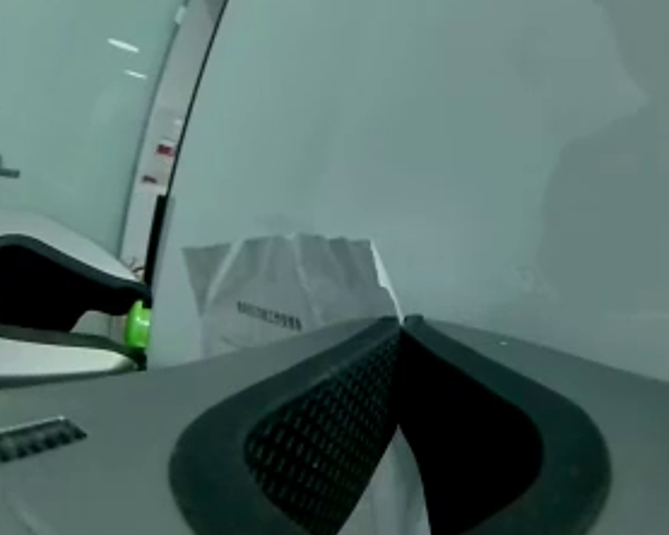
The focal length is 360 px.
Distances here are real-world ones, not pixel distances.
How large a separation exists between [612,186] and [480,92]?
58 mm

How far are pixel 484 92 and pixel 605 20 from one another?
0.047 metres

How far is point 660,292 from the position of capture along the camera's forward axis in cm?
6.7

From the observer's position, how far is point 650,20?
0.057 meters

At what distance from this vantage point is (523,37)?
9.1 cm

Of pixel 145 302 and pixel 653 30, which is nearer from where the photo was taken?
pixel 653 30

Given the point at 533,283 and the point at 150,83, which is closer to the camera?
the point at 533,283

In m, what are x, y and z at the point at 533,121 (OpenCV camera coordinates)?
(0.060, -0.041, 0.092)

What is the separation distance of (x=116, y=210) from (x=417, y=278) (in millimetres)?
1643

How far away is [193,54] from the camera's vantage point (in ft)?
5.007

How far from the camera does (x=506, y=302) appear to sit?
10.4 cm

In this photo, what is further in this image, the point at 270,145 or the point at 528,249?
the point at 270,145

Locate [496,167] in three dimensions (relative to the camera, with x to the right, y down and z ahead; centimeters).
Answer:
(5.1, -3.0, 10.5)

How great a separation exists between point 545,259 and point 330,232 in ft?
0.369

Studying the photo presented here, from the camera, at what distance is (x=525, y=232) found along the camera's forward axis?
98mm

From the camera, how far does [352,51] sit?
7.09 inches

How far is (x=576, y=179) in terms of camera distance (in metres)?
0.083

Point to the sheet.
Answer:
(275,292)
